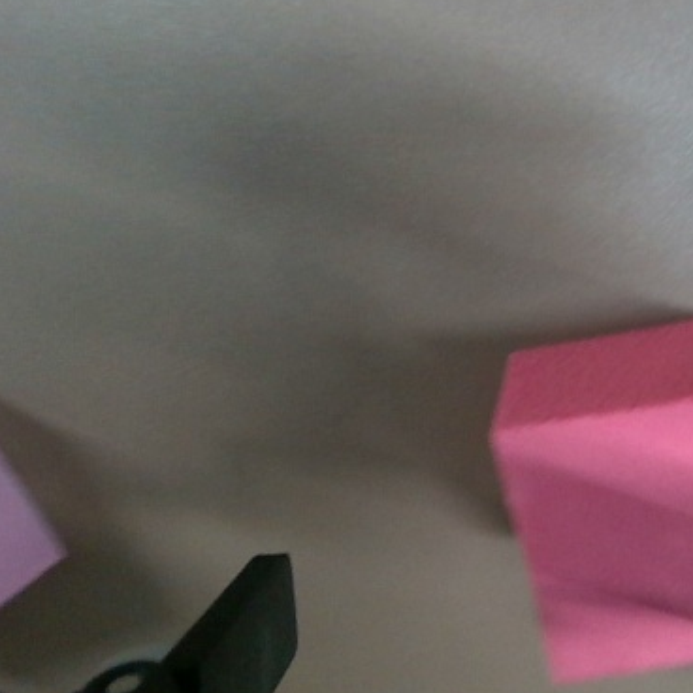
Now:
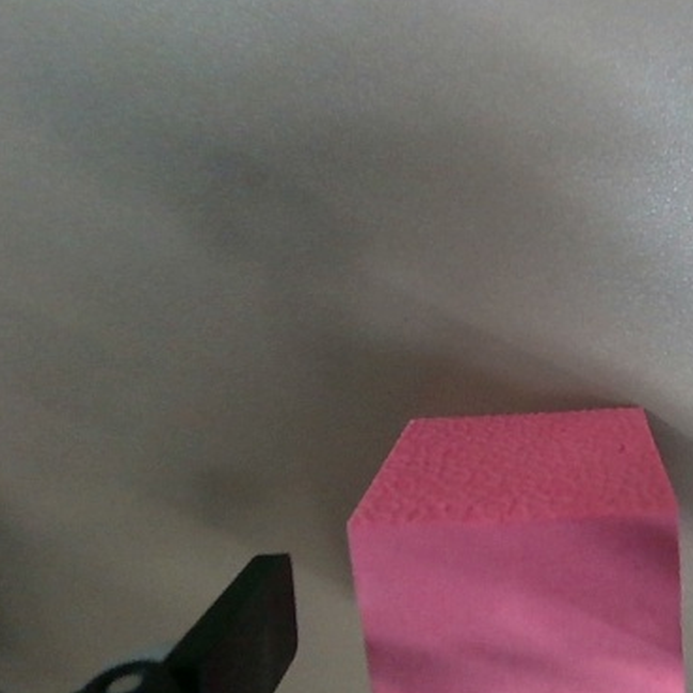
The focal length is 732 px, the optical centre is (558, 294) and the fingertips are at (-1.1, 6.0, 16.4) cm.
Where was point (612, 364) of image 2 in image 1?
[690, 280]
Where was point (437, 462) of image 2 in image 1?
[552, 378]
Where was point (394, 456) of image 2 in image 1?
[509, 381]
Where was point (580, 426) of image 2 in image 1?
[674, 335]
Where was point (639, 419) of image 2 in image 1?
out of view
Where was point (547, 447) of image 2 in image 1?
[648, 354]
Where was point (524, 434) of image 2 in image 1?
[623, 348]
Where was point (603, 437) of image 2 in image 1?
out of view
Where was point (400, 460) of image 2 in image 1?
[516, 382]
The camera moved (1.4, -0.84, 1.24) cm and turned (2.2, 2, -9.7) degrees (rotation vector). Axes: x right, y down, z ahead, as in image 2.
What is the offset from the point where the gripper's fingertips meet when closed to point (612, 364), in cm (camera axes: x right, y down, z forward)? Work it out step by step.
In image 1: (690, 280)
Lens distortion: small
With the camera's turn undone = (690, 280) rotated by (-2.2, -2, 9.7) degrees = (662, 328)
Shift in x = 662 - 612 = 50 px
Pixels from centre = 662 - 558 = 104 px
Depth = (focal length * move right - pixels from centre * move ahead) / shift = (732 * 1.4 - 104 * 1.24) / 50 = (1024.8 - 128.96) / 50 = 895.84 / 50 = 17.9 cm
Right of the camera = (x - centre x) * depth / focal length = (612 - 558) * 17.9 / 732 = 1.3 cm
Down from the camera = (y - centre y) * depth / focal length = (364 - 294) * 17.9 / 732 = 1.7 cm
From the fingertips = (right, down, depth) - fingertips = (1.3, 1.7, 17.9) - (-1.1, 6.0, 16.4) = (2.4, -4.3, 1.5) cm
Between the fingers? no
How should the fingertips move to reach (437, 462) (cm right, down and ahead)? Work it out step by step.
In image 1: (552, 378)
Lens distortion: small
With the camera's turn undone = (552, 378) rotated by (-2.2, -2, 9.7) degrees = (510, 402)
Shift in x = 510 - 437 = 73 px
Pixels from centre = 510 - 558 = -48 px
Depth = (focal length * move right - pixels from centre * move ahead) / shift = (732 * 1.4 - (-48) * 1.24) / 73 = (1024.8 - (-59.52)) / 73 = 1084.32 / 73 = 14.9 cm
Right of the camera = (x - centre x) * depth / focal length = (437 - 558) * 14.9 / 732 = -2.5 cm
Down from the camera = (y - centre y) * depth / focal length = (462 - 294) * 14.9 / 732 = 3.4 cm
From the fingertips = (right, down, depth) - fingertips = (-2.5, 3.4, 14.9) - (-1.1, 6.0, 16.4) = (-1.4, -2.6, -1.5) cm
Between the fingers? no
